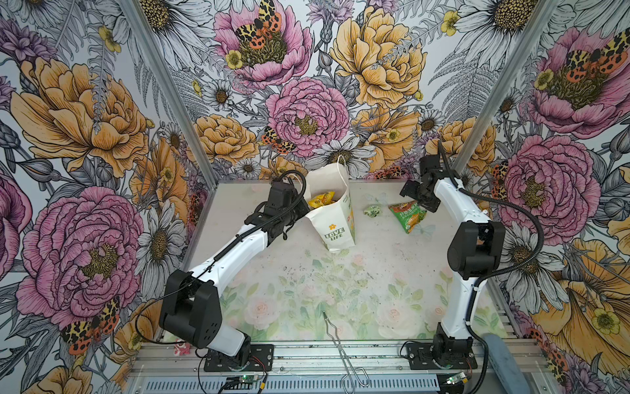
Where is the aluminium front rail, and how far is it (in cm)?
(354, 368), 74.2 cm
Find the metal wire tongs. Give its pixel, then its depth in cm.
(348, 382), 71.9 cm
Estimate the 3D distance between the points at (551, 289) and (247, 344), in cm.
89.0
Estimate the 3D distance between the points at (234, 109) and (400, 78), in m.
0.64
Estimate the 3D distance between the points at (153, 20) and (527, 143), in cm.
124.4
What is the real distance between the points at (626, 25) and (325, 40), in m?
0.73
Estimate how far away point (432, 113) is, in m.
1.00
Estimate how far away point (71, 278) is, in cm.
56.3
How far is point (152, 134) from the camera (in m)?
0.83
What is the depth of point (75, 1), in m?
0.57
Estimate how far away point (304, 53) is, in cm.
84.0
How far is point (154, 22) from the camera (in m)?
0.77
